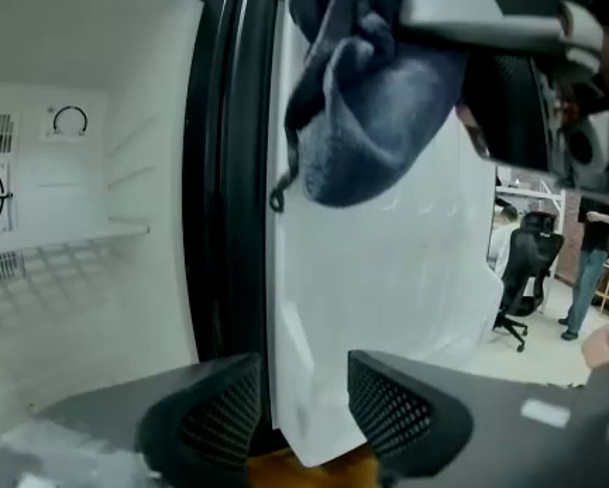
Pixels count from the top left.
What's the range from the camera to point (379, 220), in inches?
7.2 in
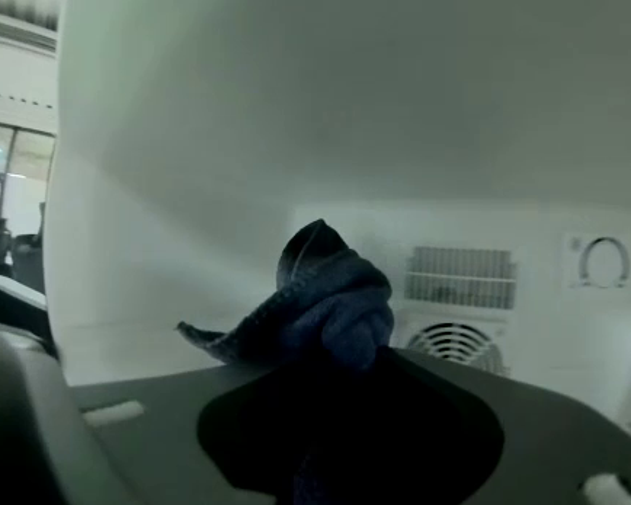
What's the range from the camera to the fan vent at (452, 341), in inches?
5.6 in
